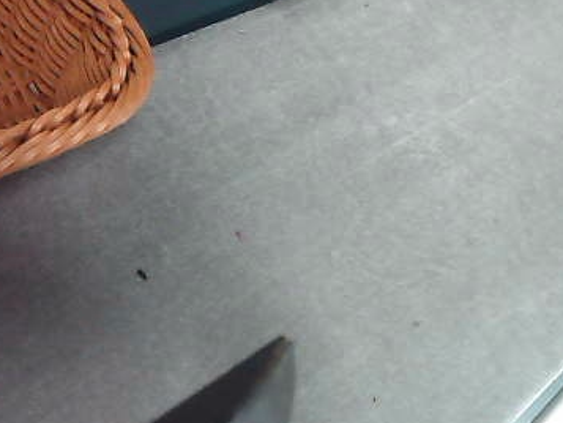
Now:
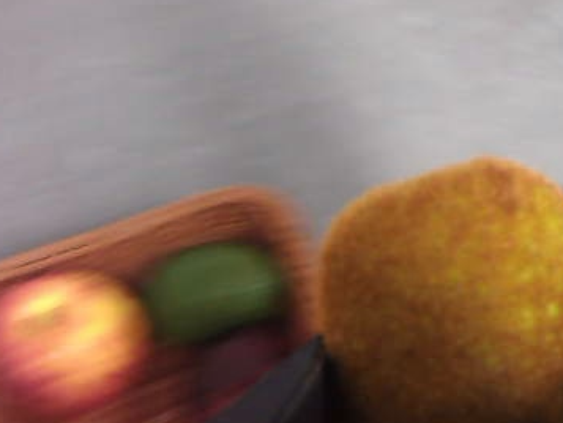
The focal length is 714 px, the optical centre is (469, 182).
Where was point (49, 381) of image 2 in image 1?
out of view
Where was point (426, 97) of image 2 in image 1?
out of view
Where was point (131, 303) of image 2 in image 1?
out of view
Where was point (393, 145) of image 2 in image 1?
out of view
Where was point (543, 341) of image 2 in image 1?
moved
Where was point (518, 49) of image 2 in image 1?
out of view
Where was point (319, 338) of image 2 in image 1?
on the gripper
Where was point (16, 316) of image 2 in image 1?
out of view
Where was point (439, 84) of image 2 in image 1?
out of view
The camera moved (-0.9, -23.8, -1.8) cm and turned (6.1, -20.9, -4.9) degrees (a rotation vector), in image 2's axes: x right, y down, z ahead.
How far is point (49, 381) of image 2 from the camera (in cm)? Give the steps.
Same point in image 1: out of view, so can't triangulate
Depth by eye ~ 36.1 cm
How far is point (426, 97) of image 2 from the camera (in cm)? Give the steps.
Same point in image 1: out of view, so can't triangulate
Depth by eye ~ 56.4 cm
